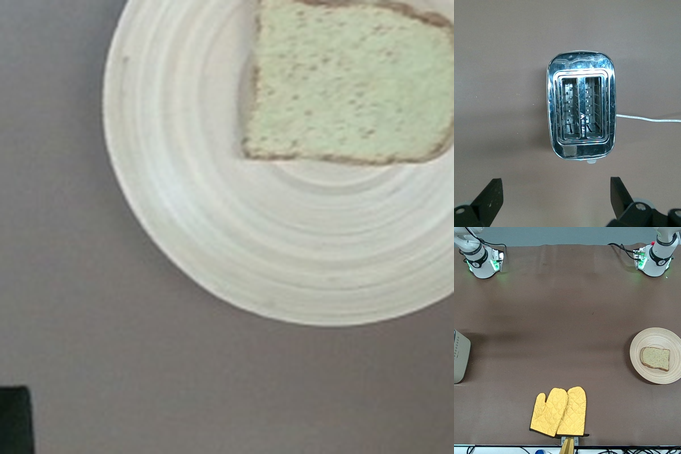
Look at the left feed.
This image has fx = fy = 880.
The point at (325, 423) is at a depth of 67.9 cm.
From the camera's viewpoint, the closer of the point at (148, 393) and the toast at (355, 78) is the toast at (355, 78).
The distance of the toast at (355, 78) from the plate at (184, 169) is about 13.4 cm.
From the viewpoint of this photo, the plate at (184, 169) is 61.8 cm away.
The segment joining the point at (55, 87) and the point at (427, 262) has a length of 28.9 cm.
A string stretched from the point at (325, 423) to the point at (289, 28) would measure 29.8 cm.
The point at (309, 207) lies at roughly 62.1 cm from the camera.
The depth at the point at (427, 262) is 60.7 cm.
